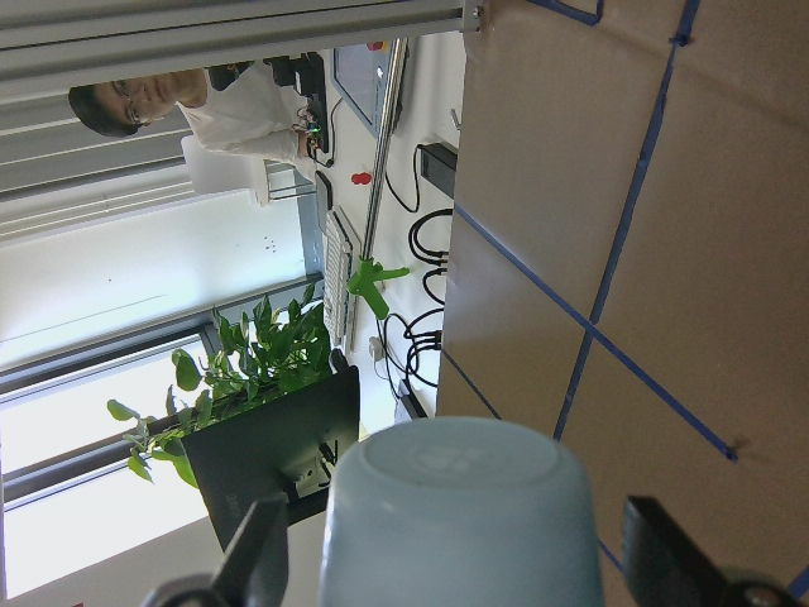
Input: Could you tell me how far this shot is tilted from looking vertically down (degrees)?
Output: 68
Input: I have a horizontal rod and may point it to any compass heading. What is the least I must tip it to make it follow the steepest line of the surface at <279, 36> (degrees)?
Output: 88
